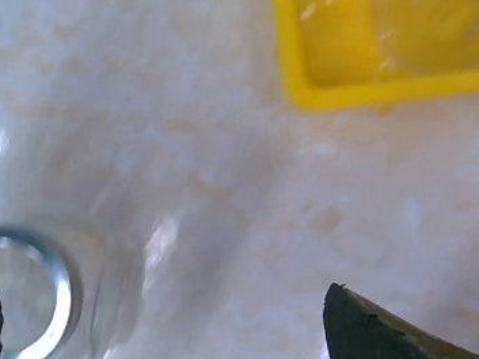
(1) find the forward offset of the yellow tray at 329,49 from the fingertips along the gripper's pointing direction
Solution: 22.3 centimeters.
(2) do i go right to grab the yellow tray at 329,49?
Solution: Yes.
